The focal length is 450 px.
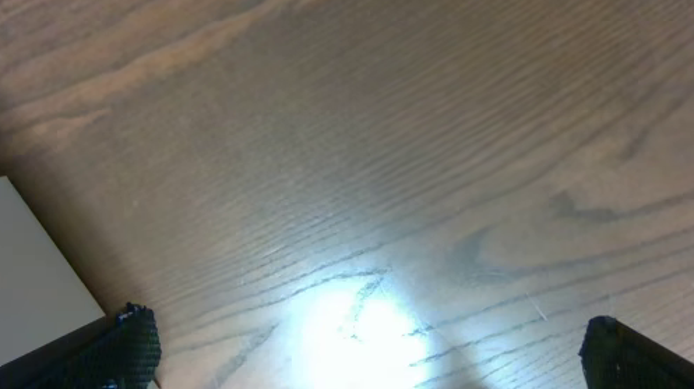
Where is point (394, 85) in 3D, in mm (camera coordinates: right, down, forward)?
(31, -70, 286)

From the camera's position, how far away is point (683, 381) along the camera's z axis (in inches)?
2.59

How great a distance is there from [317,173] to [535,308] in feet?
0.577

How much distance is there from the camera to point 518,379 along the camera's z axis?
1.049ft

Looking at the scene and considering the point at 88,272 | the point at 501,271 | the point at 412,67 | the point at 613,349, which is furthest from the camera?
the point at 88,272

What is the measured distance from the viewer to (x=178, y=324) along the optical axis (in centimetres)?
33.0

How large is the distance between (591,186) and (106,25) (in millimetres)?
330

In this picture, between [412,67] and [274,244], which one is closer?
[412,67]

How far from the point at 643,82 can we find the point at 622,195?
0.240 feet

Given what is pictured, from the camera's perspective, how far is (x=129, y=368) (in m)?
0.090

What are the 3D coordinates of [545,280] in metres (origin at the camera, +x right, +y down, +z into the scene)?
(0.135, 0.059, 0.304)

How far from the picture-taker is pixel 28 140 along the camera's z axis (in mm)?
311

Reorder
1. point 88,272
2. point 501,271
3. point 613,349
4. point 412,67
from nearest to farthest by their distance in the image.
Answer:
point 613,349
point 412,67
point 501,271
point 88,272

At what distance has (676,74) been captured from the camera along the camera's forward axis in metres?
0.271

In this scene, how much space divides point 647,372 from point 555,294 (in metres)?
0.253

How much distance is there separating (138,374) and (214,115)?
0.227 metres

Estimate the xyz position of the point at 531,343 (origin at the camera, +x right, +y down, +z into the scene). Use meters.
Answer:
(0.129, 0.104, 0.314)

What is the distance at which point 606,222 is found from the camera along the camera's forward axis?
0.293 meters

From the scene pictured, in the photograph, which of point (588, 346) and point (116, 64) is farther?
point (116, 64)

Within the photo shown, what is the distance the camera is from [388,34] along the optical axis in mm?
280

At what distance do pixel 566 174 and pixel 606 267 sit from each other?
7.1 cm

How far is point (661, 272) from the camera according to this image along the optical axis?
0.297 metres
